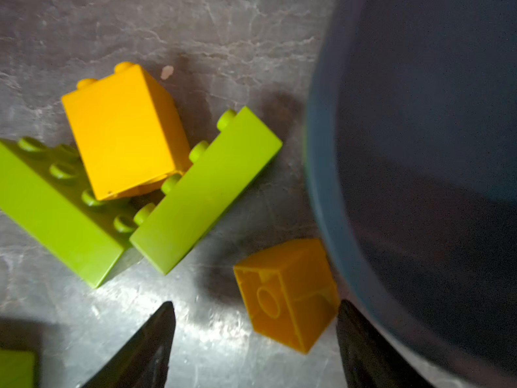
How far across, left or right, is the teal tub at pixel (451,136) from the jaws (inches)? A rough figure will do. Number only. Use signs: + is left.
-4

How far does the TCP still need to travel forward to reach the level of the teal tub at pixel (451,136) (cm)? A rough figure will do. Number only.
4

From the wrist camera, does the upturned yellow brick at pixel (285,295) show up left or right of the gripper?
right

